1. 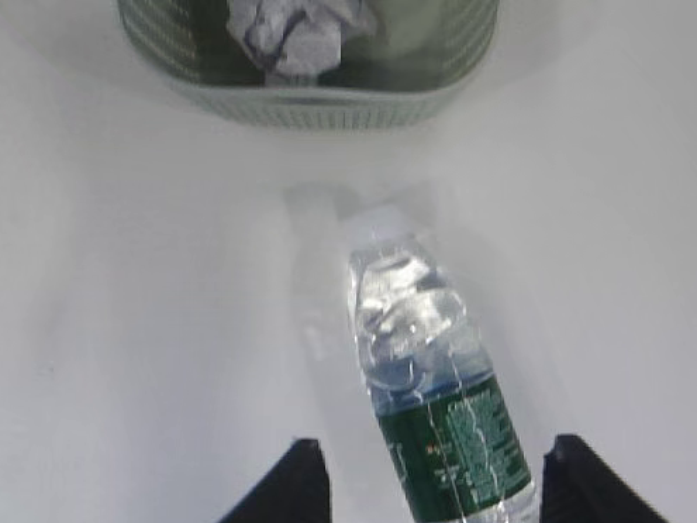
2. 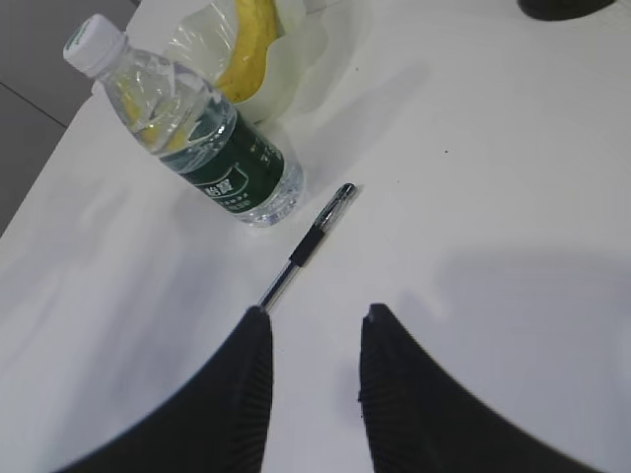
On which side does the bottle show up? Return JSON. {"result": "left"}
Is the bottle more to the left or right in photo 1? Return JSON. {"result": "right"}
